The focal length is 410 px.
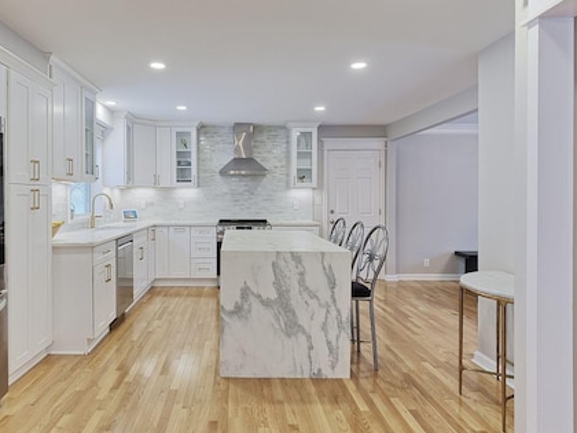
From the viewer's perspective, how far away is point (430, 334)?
4080mm

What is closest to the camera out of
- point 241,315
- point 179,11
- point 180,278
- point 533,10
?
point 533,10

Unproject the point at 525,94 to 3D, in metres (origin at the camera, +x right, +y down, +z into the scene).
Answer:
(1.07, -0.57, 2.06)

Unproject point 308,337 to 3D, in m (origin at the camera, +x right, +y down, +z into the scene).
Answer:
(0.12, 0.85, 2.96)

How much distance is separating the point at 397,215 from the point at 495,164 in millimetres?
3428

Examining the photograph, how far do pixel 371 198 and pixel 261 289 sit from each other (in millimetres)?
4078

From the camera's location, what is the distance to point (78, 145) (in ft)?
11.5

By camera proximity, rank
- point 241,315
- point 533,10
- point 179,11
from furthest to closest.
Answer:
point 241,315
point 179,11
point 533,10

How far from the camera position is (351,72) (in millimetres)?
3807

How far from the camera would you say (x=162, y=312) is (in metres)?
4.42

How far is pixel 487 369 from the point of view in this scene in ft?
10.7

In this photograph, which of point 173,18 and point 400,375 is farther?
point 400,375

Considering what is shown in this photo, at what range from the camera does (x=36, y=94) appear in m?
2.71

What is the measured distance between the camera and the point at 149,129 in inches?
227

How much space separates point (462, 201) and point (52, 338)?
6.00 m

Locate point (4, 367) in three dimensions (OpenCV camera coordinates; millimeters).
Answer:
(-1681, 899, 2227)

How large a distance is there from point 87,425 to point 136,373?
27.4 inches

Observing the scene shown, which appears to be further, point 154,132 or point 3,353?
point 154,132

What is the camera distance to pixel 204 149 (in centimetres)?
621

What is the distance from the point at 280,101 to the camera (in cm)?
483

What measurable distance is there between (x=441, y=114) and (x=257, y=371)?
12.1 feet

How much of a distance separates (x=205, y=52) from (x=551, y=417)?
3.00 meters
